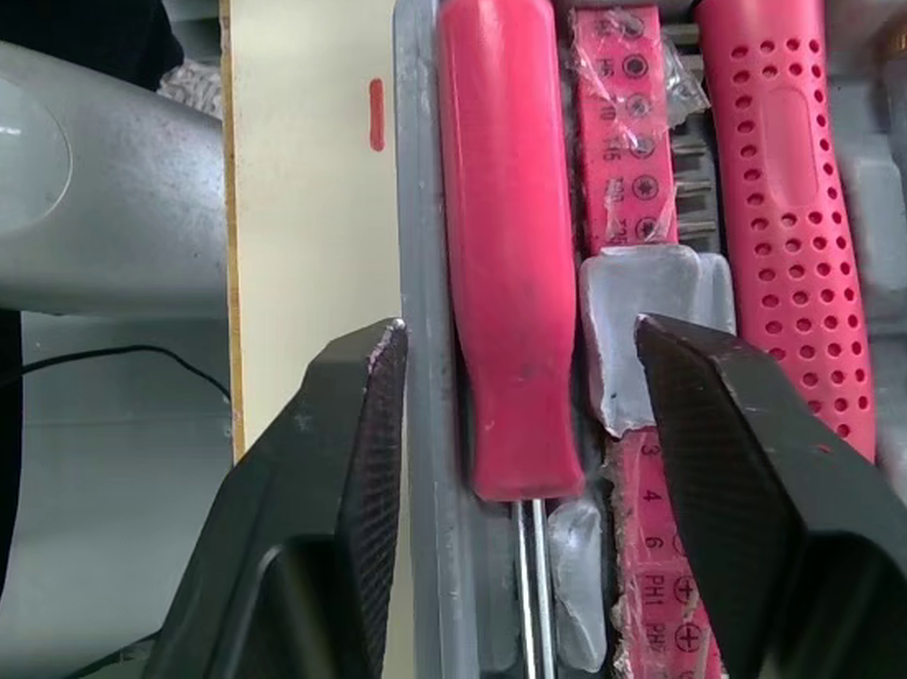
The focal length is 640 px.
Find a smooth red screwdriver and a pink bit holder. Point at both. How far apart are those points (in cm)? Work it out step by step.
Smooth red screwdriver: pixel (507, 219), depth ≈ 11.1 cm
Pink bit holder: pixel (624, 119), depth ≈ 11.8 cm
Offset in the image plane ≈ 2.9 cm
Depth offset = 11.8 − 11.1 = 0.7 cm
Total distance = √(offset in the image plane² + depth offset²) = √(2.9² + 0.7²) = 3.0 cm
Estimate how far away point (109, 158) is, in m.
0.225
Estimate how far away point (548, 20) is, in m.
0.117
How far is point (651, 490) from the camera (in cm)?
11.1
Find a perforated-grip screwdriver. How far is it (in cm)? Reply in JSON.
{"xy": [781, 204], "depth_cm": 11.2}
